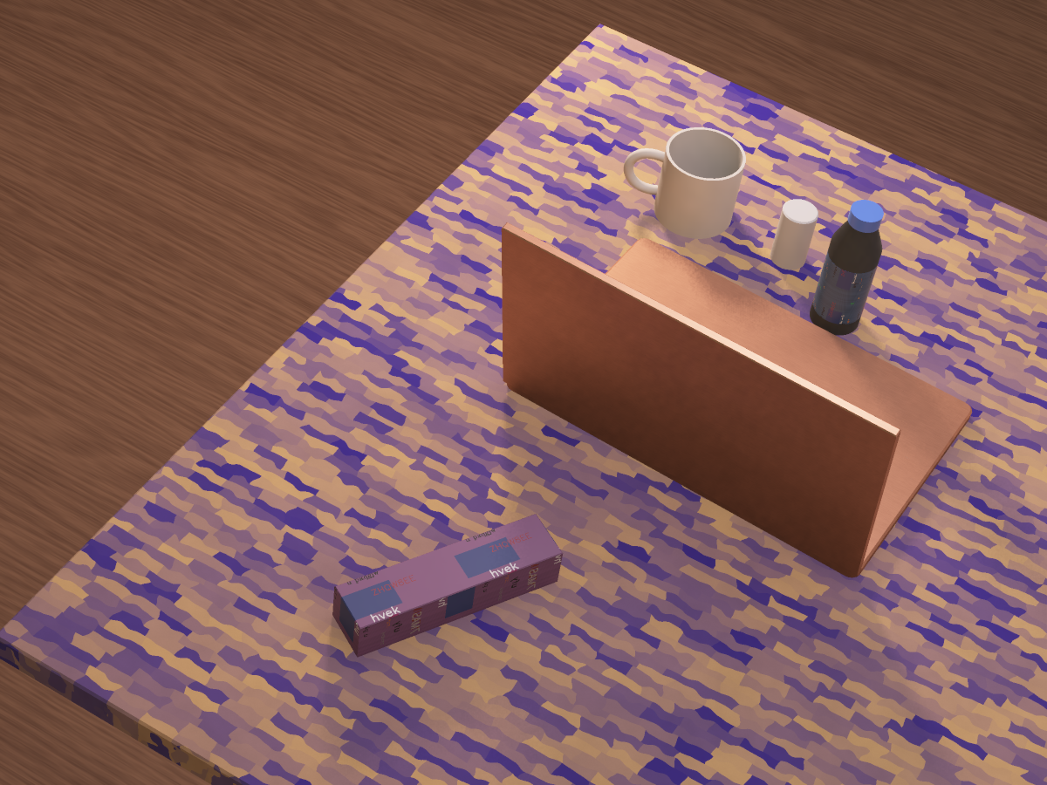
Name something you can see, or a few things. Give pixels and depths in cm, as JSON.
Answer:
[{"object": "bottle", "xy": [848, 270], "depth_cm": 188.9}, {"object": "laptop", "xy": [724, 393], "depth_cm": 165.3}]

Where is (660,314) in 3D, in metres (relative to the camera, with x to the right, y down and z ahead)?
(0.108, -0.061, 1.623)

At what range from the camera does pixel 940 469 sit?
1.847m

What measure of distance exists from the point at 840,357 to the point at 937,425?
0.111 metres

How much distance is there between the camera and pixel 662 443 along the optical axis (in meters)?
1.767

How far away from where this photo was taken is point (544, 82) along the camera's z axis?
215.8 centimetres

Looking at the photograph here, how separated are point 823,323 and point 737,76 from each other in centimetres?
167.8

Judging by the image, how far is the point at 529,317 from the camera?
68.68 inches

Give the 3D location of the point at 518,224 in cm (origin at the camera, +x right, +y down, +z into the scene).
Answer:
(-0.5, -16.3, 200.6)

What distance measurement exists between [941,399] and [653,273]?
0.295m

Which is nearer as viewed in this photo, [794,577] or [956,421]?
[794,577]

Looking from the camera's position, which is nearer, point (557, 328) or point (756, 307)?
point (557, 328)

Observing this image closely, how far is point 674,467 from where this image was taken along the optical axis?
178.6 cm

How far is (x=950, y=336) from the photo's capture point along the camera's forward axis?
196.6 centimetres

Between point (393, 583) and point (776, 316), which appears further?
point (776, 316)

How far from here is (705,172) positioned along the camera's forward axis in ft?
6.736

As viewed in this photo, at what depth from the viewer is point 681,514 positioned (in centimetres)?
177.9

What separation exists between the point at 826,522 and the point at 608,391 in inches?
8.43
